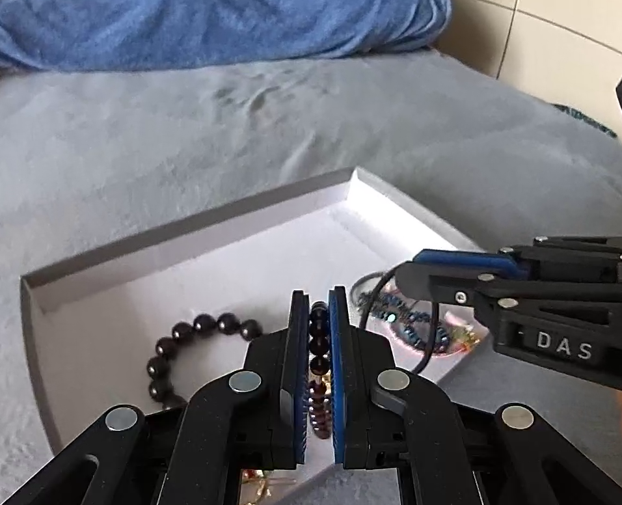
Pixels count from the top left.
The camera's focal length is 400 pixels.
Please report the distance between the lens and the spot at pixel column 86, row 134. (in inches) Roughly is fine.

17 inches

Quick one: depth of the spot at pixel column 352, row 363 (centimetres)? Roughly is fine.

8 centimetres

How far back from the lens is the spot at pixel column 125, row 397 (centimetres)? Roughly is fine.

20 centimetres

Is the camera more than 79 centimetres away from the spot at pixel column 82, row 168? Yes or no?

no

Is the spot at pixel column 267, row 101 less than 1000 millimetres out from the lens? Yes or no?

yes

